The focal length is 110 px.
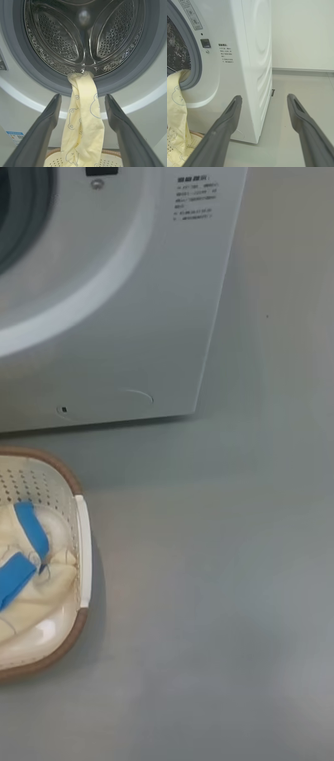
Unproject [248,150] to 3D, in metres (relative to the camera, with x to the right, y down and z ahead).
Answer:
(-0.010, 0.297, 0.506)

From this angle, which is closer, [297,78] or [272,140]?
[272,140]

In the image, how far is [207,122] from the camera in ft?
1.651

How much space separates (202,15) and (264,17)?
252 mm

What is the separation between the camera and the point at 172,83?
43.1 cm

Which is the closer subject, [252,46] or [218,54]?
[218,54]

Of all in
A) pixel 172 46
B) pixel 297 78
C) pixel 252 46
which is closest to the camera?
pixel 252 46

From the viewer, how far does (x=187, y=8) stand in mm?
264

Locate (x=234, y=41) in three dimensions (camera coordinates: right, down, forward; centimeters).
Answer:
(-3.5, -9.2, 25.5)

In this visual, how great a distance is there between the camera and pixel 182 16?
0.284 metres

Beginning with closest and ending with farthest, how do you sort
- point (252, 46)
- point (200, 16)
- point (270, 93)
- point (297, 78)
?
1. point (200, 16)
2. point (252, 46)
3. point (270, 93)
4. point (297, 78)

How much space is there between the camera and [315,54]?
755 mm

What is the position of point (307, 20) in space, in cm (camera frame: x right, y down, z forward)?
(34.7, -38.9, 64.8)

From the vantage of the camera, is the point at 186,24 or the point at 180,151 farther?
the point at 180,151

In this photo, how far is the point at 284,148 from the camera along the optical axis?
0.486 meters

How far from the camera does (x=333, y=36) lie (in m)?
0.658

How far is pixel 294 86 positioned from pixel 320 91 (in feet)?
0.592

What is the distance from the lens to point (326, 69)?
2.621 ft

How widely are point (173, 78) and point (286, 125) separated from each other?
53.8cm

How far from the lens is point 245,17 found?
0.897 ft

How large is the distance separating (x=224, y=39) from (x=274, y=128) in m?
0.487

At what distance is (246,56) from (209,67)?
11.8 cm

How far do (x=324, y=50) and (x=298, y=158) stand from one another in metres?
0.686
